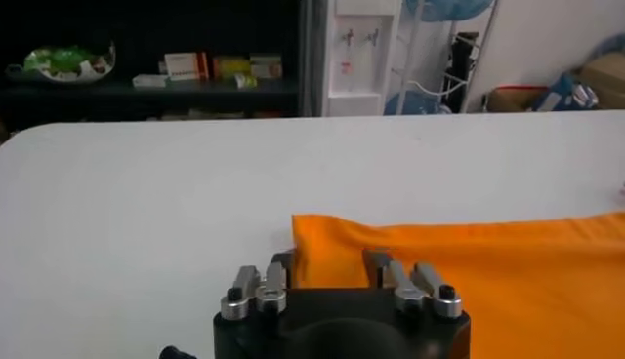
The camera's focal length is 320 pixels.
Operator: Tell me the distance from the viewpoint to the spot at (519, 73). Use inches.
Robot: Maybe 74.3 in.
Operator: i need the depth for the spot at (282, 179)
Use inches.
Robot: Roughly 12.4 in.
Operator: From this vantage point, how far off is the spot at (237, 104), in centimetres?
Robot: I'd say 166.2 cm.
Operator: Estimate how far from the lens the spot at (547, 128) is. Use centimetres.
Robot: Looks like 42.8 cm.
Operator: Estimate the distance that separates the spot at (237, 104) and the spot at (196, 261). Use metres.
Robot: Approximately 1.535 m.
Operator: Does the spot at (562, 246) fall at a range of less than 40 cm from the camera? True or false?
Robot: true
